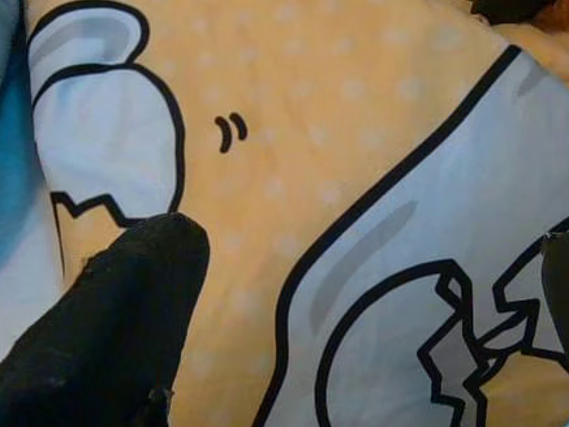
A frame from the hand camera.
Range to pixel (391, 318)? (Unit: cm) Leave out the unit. 25.0
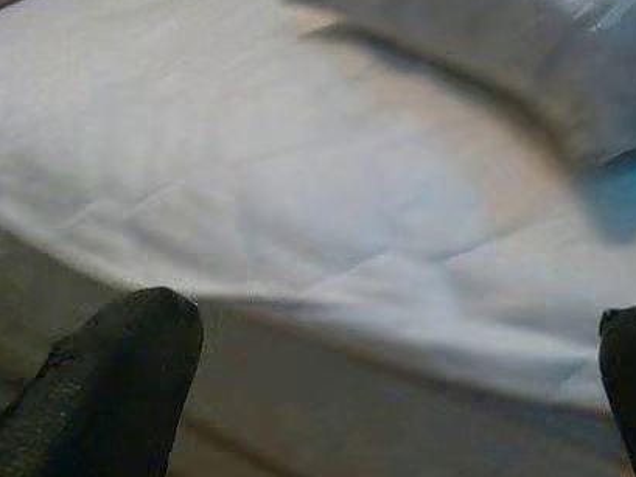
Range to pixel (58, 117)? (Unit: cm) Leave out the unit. 61.5
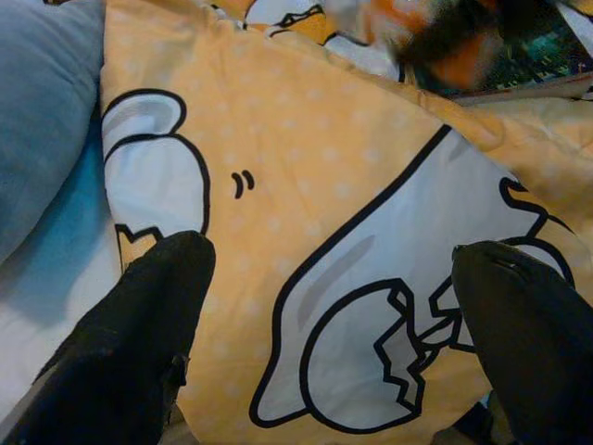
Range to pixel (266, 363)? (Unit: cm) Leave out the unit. 24.3
